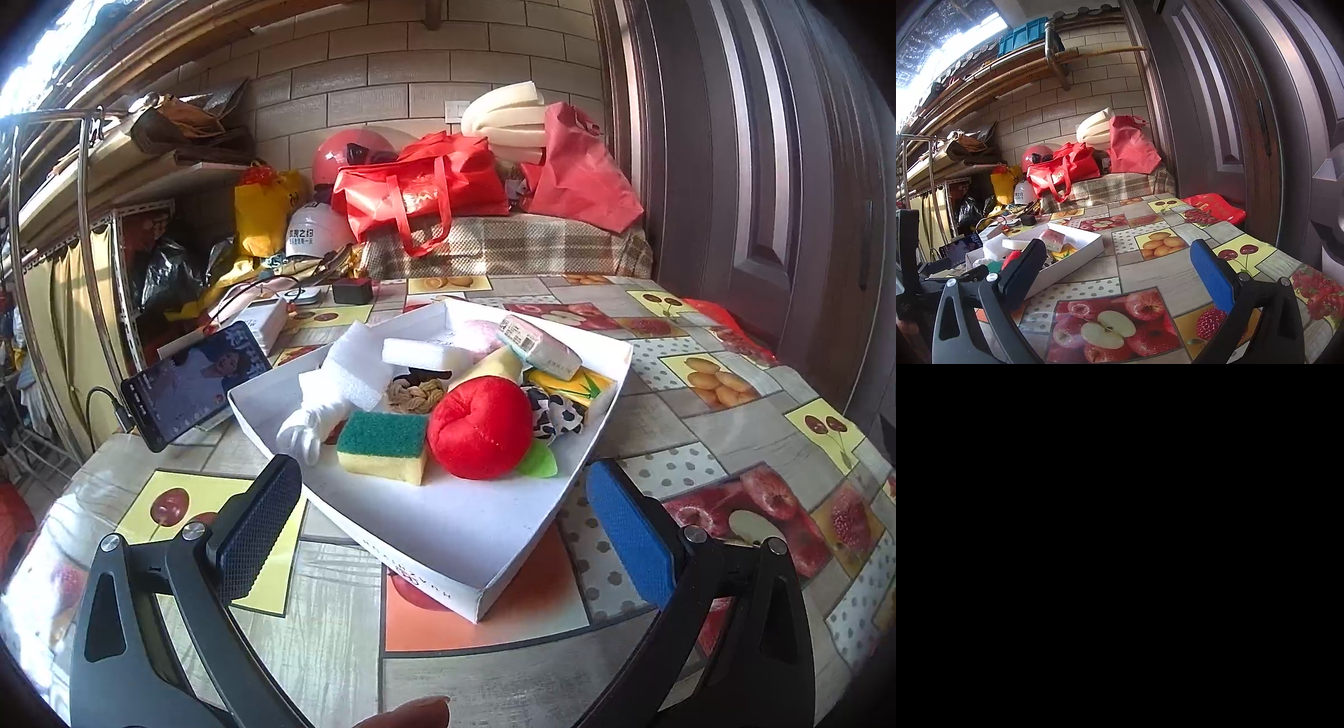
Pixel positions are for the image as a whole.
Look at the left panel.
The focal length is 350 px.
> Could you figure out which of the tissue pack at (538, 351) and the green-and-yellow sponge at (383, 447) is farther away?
The tissue pack.
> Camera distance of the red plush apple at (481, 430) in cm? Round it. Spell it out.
Twenty centimetres.
